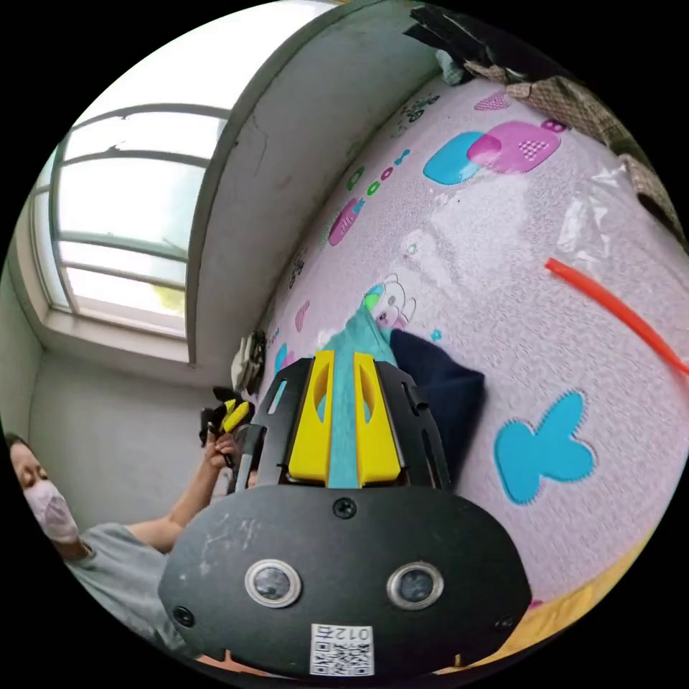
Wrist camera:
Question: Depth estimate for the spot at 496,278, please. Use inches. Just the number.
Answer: 6.6

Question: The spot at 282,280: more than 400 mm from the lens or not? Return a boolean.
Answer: true

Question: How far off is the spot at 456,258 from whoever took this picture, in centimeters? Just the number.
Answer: 21.1

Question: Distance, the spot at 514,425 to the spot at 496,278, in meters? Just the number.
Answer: 0.145

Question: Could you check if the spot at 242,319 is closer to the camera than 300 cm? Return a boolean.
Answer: true

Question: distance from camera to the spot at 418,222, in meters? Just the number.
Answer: 0.271

